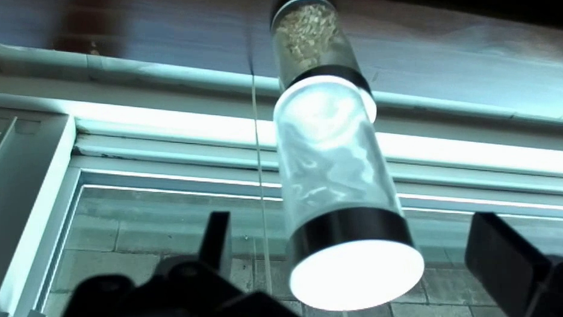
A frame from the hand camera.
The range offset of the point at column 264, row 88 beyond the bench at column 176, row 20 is 9.4 centimetres.
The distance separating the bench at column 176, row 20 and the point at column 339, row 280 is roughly 19.5 centimetres.
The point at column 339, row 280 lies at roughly 15.8 centimetres from the camera.
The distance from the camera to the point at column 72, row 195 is 34.0 centimetres.
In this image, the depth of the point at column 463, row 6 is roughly 29.0 centimetres.
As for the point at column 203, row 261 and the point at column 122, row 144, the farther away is the point at column 122, row 144.
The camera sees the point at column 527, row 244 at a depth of 13.2 centimetres.
